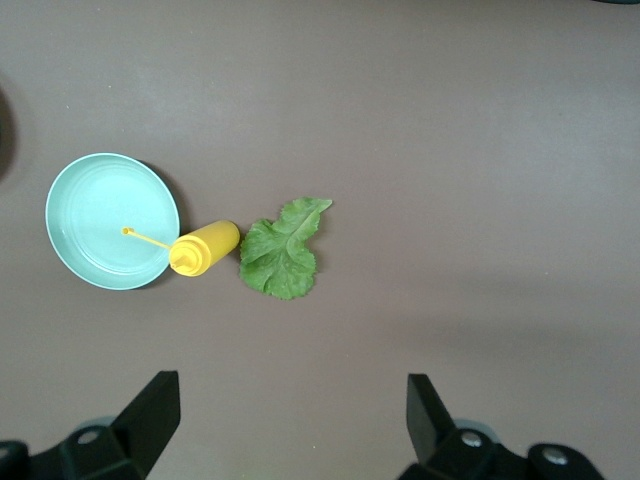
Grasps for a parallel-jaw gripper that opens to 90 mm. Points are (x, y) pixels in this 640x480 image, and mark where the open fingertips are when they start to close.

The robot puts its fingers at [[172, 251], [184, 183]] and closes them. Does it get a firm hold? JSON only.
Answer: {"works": false, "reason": "slips"}

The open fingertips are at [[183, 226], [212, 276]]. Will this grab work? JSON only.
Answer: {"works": true}

